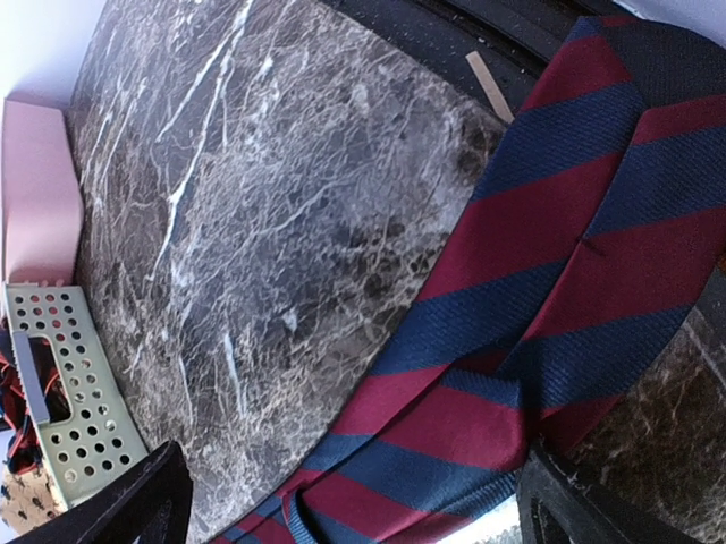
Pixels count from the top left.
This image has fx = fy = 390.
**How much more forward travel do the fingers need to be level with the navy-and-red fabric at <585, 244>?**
0.013m or so.

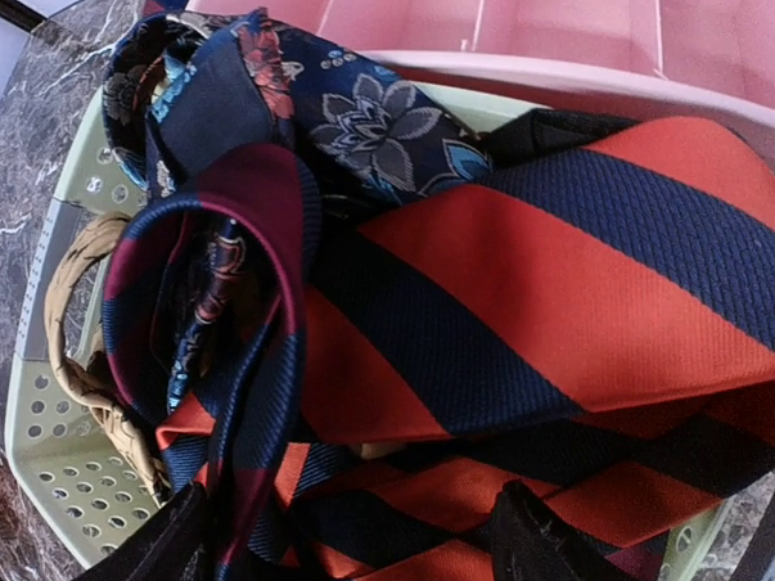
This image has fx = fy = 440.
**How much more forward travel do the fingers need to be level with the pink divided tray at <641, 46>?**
0.116m or so.

